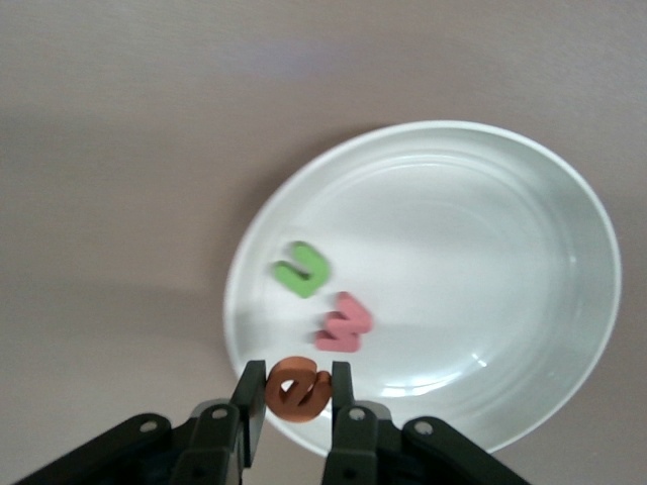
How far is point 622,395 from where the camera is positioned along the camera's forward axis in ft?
0.808

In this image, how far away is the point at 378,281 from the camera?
21.0 centimetres

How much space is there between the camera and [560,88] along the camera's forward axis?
0.186m

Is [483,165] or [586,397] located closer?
[483,165]

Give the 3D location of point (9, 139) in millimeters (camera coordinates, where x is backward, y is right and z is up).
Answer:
(-186, -152, 50)

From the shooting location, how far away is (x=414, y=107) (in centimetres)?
18.7

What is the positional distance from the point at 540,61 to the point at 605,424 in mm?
231

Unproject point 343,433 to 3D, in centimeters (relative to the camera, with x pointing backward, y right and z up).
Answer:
(-10.9, 0.5, -5.3)

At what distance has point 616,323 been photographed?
229 mm

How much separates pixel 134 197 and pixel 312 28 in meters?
0.119

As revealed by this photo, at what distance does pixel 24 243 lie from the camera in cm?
20.3

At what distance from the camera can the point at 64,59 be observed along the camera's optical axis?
176 mm

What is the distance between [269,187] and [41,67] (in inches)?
4.54

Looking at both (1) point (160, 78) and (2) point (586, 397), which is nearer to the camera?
(1) point (160, 78)

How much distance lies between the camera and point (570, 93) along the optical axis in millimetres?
187

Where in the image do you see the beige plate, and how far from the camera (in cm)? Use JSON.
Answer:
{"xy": [485, 263], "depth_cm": 20.8}

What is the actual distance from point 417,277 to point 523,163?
0.076m

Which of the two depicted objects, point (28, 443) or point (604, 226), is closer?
point (604, 226)
